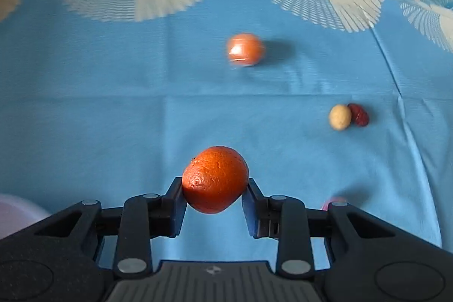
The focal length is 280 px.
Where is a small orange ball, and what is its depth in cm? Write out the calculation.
Location: (245, 48)
Opposite edges: (227, 49), (264, 49)
Size in pixels = 264 − 227 = 37 px
Real size ≈ 4.2 cm
Depth = focal length × real size / size in pixels = 280 × 4.2 / 37 = 31.8 cm
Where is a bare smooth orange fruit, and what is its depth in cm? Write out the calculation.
Location: (216, 177)
Opposite edges: (189, 204), (239, 154)
Size in pixels = √((239 − 189)² + (204 − 154)²) = 71 px
Real size ≈ 3.4 cm
Depth = focal length × real size / size in pixels = 280 × 3.4 / 71 = 13.4 cm
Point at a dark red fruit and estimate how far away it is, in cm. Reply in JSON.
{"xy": [360, 117], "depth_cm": 29.3}
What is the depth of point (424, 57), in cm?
38.4
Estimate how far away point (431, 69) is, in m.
0.373
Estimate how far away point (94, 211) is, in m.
0.086
